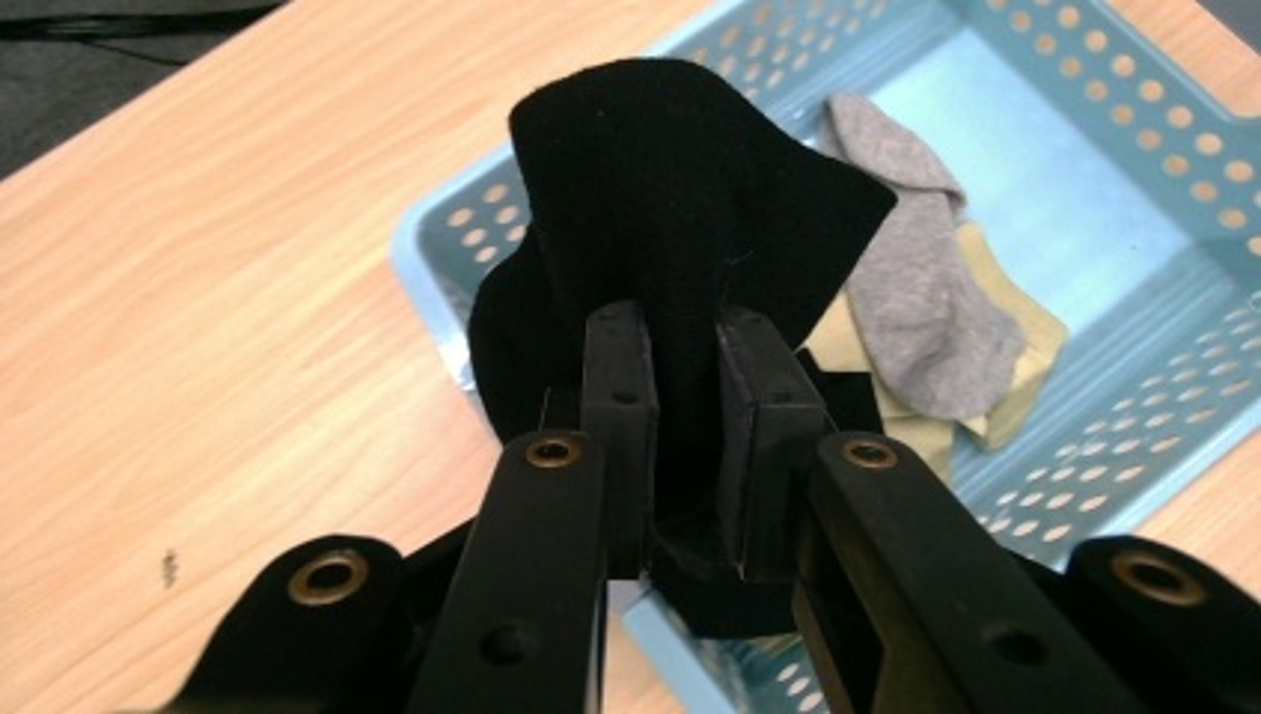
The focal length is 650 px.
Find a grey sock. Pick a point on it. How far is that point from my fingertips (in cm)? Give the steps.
Where the fingertips would meet: at (688, 368), depth ≈ 11.2 cm
Grey sock: at (944, 340), depth ≈ 25.6 cm
Ahead = object depth - fingertip depth = 25.6 - 11.2 = 14.4 cm
Right of the fingertips ≈ 11.5 cm
Down from the fingertips ≈ -0.9 cm
Straight-line distance = sqrt(ahead^2 + right^2 + down^2) = sqrt(14.4^2 + 11.5^2 + (-0.9)^2) = 18.5 cm
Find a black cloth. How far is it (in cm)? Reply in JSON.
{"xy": [667, 239], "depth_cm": 11.1}
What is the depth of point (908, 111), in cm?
30.4
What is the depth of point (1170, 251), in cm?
28.3
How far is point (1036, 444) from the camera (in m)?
0.266
